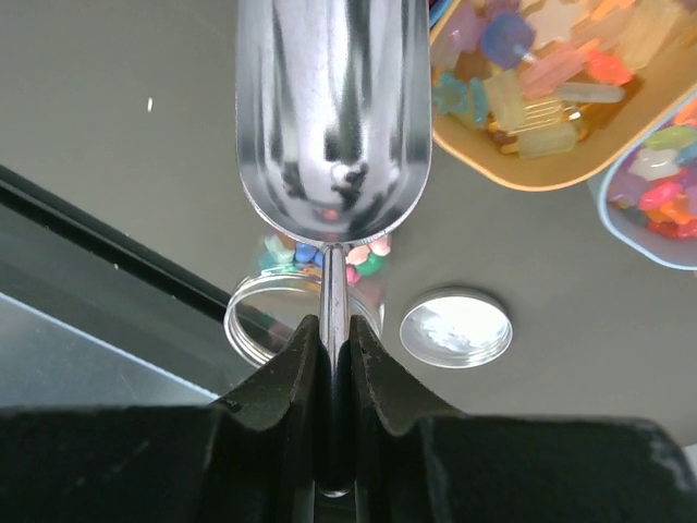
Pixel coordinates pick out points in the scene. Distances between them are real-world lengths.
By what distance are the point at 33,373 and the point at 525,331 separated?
0.534 meters

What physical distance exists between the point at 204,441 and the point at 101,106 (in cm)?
29.4

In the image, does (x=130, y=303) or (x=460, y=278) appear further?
(x=130, y=303)

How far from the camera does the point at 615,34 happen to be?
0.187 m

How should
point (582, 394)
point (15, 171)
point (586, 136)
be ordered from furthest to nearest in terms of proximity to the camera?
point (582, 394), point (15, 171), point (586, 136)

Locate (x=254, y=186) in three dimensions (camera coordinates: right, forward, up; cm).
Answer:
(-2.7, 12.1, 2.2)

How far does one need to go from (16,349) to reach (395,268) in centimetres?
43.2

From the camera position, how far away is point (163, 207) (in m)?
0.311

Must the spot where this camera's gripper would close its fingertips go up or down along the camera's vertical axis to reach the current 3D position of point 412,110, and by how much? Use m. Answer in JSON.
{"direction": "up", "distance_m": 0.063}

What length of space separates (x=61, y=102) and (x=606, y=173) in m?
0.317

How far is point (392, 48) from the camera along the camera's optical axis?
112 mm

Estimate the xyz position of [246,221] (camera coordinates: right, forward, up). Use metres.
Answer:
(-0.074, 0.309, 0.032)

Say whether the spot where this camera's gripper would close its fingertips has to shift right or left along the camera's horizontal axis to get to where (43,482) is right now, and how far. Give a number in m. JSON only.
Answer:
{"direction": "left", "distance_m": 0.018}

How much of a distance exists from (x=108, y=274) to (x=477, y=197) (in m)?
0.307

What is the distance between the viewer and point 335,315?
11.9 cm

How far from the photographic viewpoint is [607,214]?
21.5 cm

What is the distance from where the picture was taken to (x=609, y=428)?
3.3 centimetres

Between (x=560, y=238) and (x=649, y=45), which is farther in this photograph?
(x=560, y=238)

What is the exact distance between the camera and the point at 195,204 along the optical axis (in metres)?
0.305

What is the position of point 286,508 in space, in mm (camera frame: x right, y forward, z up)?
(-10, 66, -38)

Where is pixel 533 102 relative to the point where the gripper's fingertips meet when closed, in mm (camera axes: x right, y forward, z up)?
(93, 57, 99)

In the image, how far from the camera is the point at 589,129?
0.210m

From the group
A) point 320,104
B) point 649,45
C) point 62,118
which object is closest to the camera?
point 320,104

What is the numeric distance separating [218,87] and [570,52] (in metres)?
0.185

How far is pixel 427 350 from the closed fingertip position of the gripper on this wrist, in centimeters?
23.5

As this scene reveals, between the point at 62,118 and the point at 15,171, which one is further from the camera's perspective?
the point at 15,171

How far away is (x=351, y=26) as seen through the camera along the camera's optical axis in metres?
0.109
